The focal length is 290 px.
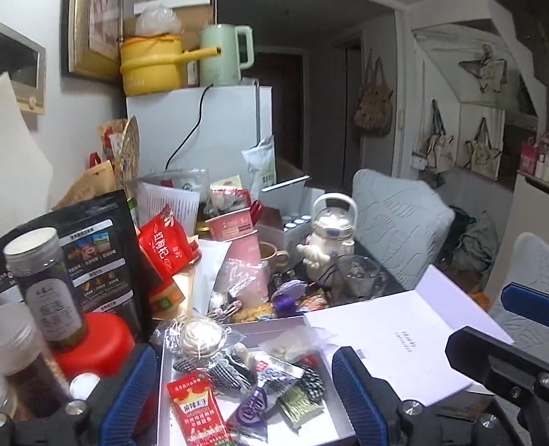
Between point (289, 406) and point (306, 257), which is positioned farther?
point (306, 257)

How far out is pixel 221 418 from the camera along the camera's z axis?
11.58 inches

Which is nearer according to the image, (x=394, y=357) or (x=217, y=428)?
(x=217, y=428)

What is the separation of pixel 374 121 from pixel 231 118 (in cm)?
155.7

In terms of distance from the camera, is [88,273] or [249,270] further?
[249,270]

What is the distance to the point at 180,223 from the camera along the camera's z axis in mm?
558

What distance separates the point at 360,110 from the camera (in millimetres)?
2240

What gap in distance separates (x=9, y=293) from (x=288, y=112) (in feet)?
12.731

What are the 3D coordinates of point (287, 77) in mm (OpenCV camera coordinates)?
(222, -1958, 3583)

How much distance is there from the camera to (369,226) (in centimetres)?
88.2

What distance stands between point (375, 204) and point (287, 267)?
15.23 inches

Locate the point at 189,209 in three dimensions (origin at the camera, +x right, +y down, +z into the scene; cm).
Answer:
(-16.5, -2.9, 56.2)

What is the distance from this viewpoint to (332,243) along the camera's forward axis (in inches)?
22.89

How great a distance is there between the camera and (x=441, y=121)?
1.873 meters

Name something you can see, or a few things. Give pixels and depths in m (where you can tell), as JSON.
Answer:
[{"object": "green packet", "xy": [300, 406], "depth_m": 0.332}, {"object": "clear glass cup", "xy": [360, 276]}, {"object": "purple wrapper", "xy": [252, 406], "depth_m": 0.294}, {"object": "white teapot", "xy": [331, 229], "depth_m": 0.568}, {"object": "red sachet", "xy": [202, 417], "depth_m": 0.293}]

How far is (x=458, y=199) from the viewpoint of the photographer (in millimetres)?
2144

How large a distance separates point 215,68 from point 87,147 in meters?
0.512

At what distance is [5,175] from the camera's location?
0.996 feet
